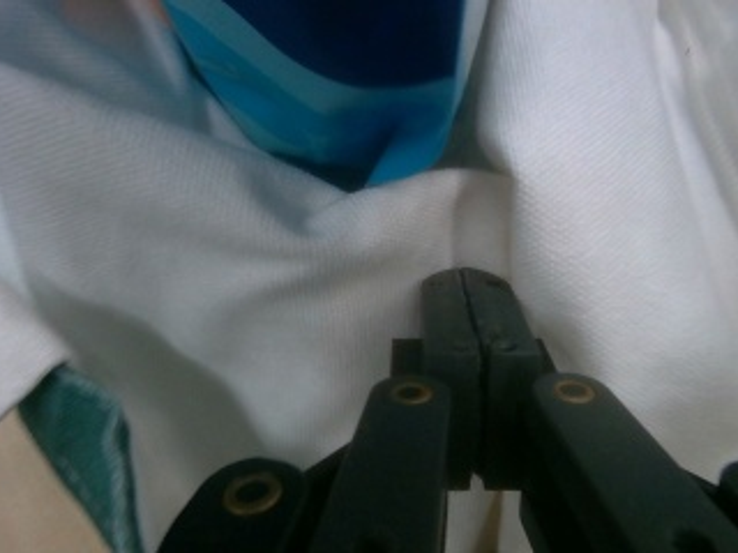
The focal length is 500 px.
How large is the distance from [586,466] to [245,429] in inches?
3.03

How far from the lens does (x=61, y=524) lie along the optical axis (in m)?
0.111

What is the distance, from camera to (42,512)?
0.387ft

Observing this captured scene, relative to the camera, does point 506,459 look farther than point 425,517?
Yes

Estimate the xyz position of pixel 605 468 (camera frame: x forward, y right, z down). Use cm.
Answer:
(5.5, 2.7, 2.2)

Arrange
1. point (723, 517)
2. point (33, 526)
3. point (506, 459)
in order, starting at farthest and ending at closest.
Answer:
point (33, 526)
point (506, 459)
point (723, 517)

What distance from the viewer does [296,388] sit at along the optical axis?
11.0 cm

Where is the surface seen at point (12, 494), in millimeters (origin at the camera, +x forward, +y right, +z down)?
(130, -86, 53)

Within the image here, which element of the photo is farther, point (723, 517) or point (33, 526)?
point (33, 526)

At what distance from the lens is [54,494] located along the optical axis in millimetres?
116

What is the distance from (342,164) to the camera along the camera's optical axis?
12.5 centimetres

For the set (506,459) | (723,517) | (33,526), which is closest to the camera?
(723,517)

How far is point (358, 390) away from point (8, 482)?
0.090 m

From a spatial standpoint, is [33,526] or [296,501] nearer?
[296,501]

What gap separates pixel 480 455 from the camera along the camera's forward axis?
79 millimetres

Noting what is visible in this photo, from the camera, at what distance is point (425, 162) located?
11.5 cm

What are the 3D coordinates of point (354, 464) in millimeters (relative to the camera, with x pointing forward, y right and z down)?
(58, -2, 22)

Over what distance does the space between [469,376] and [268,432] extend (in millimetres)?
53

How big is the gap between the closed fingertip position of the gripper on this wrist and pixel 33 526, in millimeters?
107

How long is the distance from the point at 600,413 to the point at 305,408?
0.065 meters

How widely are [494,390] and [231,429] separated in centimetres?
6.3

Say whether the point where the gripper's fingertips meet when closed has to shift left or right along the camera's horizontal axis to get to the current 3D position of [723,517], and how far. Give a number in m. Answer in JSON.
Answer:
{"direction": "right", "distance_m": 0.017}

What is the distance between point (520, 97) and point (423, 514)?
72 millimetres

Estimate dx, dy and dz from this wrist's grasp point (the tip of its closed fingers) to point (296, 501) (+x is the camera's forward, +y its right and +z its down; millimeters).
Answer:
(-55, -27, 18)

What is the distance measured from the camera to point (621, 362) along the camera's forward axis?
0.297 feet

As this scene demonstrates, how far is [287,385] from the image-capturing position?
11.0 cm
